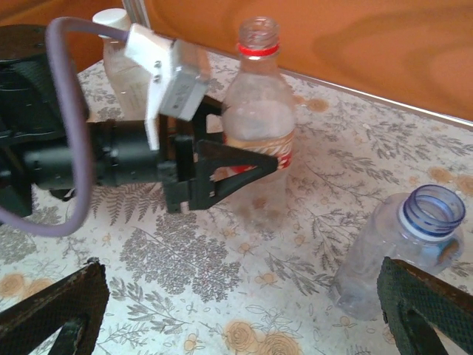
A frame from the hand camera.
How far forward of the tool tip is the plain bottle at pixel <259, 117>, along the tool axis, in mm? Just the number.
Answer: 160
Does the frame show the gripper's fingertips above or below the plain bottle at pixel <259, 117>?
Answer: below
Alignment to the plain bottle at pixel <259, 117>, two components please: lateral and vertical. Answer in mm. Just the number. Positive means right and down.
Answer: 15, -11
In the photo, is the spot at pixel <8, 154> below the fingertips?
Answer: no
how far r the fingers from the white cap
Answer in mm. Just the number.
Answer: 339
